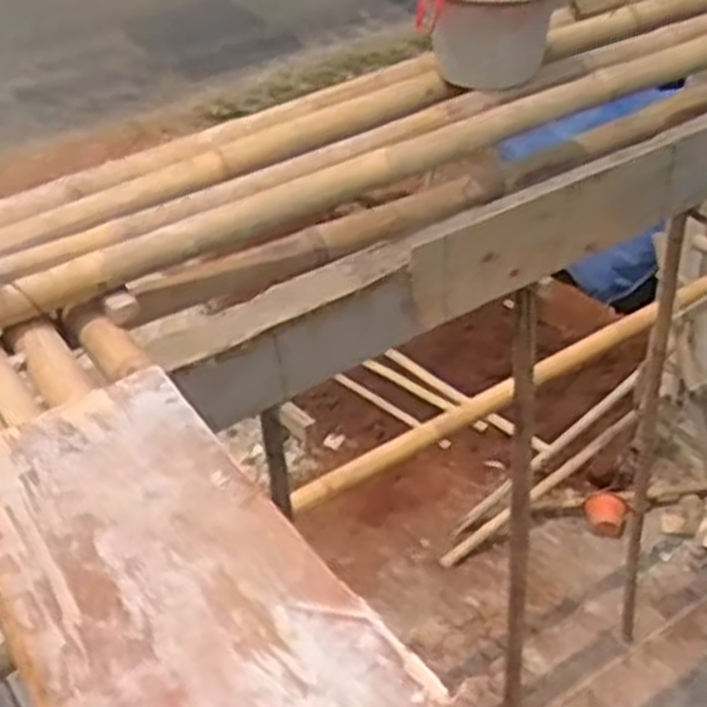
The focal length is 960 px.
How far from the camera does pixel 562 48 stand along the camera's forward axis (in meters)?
2.04

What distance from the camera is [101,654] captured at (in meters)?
0.97

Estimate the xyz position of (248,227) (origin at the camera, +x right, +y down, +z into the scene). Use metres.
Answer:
(-0.185, -0.224, 1.680)

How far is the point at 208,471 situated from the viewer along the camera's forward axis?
1.17 m

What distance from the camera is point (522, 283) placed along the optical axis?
9.599 feet

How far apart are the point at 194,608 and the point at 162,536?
0.356 ft

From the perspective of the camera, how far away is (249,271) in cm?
184.2

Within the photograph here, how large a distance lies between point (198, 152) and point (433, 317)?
1.23m

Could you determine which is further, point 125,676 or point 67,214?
point 67,214

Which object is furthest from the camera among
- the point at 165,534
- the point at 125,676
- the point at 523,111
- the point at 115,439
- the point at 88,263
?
the point at 523,111

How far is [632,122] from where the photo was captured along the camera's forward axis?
199.4cm

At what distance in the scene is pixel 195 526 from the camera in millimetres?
1094

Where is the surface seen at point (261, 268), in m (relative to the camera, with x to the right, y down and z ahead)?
(-0.180, -0.166, 1.863)

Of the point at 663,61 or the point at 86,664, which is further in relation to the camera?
the point at 663,61

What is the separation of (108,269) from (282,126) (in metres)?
0.45

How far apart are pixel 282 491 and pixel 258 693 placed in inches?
68.86

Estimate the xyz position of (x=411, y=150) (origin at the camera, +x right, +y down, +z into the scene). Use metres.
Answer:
(0.105, -0.365, 1.699)

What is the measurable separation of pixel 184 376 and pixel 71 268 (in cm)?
91.6

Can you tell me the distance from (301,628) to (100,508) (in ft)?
0.99

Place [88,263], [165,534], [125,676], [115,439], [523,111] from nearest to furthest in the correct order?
[125,676] < [165,534] < [115,439] < [88,263] < [523,111]

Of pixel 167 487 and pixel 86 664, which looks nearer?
pixel 86 664

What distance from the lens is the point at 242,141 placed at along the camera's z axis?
5.505ft

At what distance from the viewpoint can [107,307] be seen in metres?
1.48
